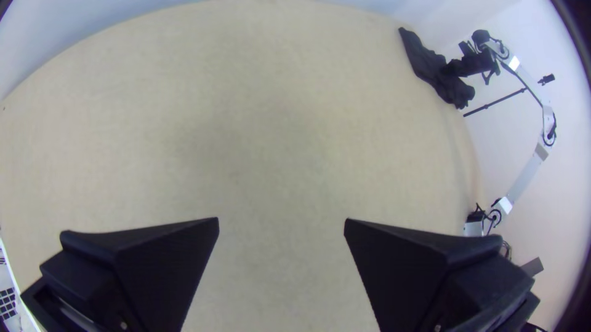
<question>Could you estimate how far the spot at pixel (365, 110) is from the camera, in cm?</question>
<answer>Its depth is about 32.7 cm.</answer>
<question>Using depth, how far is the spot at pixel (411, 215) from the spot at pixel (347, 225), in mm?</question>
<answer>About 296 mm.</answer>
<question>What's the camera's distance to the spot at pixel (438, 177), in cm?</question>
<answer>Looks like 37.8 cm.</answer>
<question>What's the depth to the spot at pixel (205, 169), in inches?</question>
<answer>It's 8.8 in away.</answer>
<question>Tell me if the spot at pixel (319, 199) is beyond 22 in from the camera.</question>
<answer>Nope</answer>
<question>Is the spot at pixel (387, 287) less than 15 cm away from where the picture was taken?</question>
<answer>Yep</answer>
